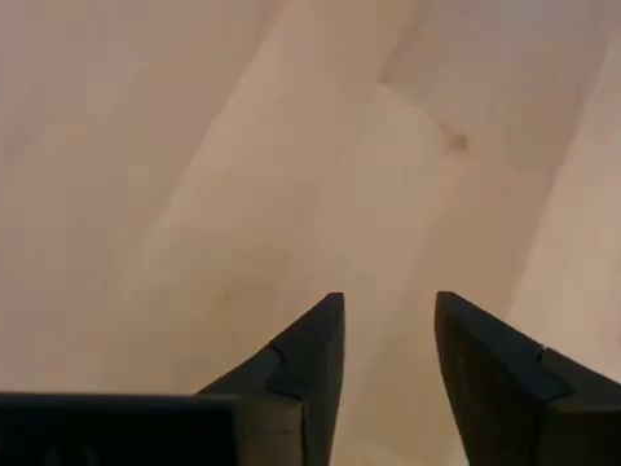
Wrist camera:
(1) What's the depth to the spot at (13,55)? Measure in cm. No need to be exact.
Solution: About 15 centimeters
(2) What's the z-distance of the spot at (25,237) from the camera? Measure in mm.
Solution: About 142 millimeters
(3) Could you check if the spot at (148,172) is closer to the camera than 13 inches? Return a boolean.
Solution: True
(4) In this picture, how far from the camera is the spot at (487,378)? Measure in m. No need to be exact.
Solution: About 0.07 meters
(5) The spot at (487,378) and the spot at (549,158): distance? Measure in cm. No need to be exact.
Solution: About 16 centimeters
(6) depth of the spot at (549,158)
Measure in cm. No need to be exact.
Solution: About 19 centimeters
